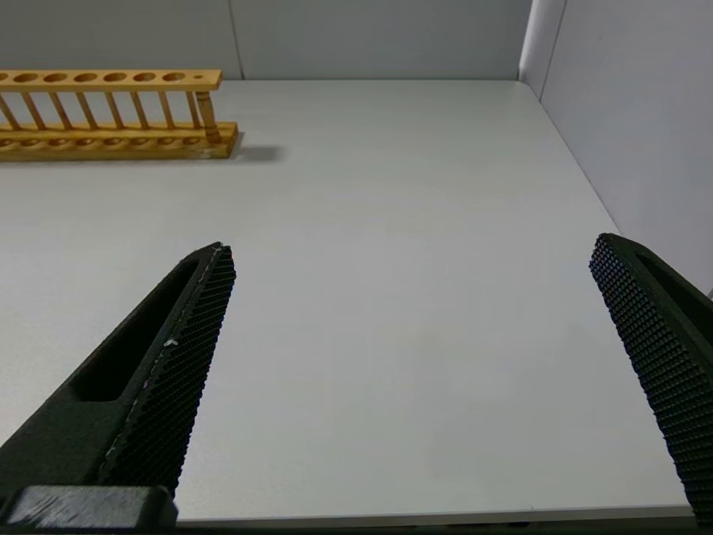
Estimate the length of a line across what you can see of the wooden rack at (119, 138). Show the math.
Actual size ≈ 9.3 cm
Edges: (66, 70), (67, 159)
Size in pixels = √((67 - 66)² + (159 - 70)²) = 89 px
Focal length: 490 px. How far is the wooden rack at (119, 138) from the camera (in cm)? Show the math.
Depth = focal length × actual size / size in pixels = 490 × 9.3 / 89 = 51.2 cm
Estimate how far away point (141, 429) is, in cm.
6.9
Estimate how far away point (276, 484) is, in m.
0.241
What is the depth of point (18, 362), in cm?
28.4
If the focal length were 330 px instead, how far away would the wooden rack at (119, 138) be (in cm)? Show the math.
Depth = focal length × actual size / size in pixels = 330 × 9.3 / 89 = 34.5 cm
